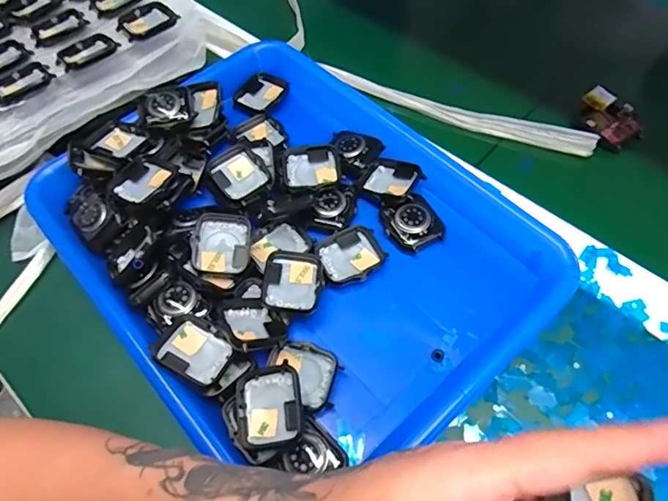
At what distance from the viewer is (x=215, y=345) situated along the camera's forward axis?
30.5 cm

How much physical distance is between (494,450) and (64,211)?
0.342 meters

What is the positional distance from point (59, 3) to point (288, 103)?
0.231 meters

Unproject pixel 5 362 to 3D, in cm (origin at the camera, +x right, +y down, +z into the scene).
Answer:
(-23.0, 7.8, 34.6)

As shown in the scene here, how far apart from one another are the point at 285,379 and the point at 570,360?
179 mm

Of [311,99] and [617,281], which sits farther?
[311,99]

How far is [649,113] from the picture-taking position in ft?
3.211

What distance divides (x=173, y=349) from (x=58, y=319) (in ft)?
0.423

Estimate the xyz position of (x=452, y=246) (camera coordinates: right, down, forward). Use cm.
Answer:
(8.4, -0.3, 34.9)

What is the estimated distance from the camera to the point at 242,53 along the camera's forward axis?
425mm

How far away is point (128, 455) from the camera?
0.741ft

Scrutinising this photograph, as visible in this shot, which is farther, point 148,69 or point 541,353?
point 148,69

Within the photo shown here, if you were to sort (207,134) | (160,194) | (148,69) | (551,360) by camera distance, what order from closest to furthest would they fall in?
(551,360)
(160,194)
(207,134)
(148,69)

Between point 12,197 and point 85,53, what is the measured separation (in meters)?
0.131

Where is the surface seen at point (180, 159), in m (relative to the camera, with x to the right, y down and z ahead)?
(-0.121, -0.072, 0.388)

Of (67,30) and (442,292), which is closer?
(442,292)

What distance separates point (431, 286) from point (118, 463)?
0.213 metres

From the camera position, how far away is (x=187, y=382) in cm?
29.0

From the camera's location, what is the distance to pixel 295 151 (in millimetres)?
378

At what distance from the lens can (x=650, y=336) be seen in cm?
31.3

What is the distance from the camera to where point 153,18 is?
42.0cm

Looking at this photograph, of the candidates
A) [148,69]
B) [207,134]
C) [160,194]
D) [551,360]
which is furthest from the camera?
[148,69]

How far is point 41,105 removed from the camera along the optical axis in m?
0.394
